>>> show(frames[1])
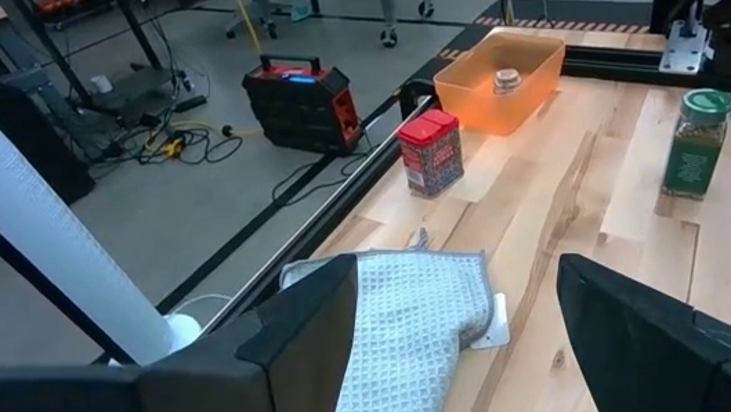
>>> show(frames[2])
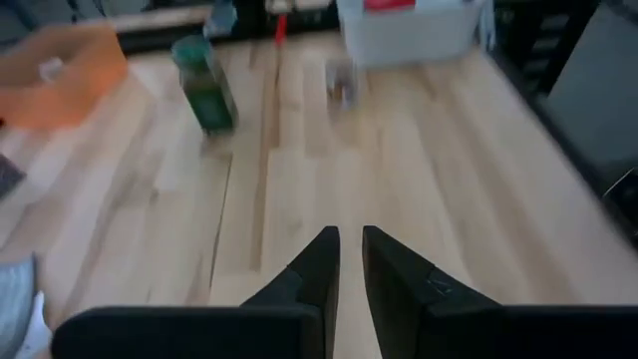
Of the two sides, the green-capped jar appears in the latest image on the left.
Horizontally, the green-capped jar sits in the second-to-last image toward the right.
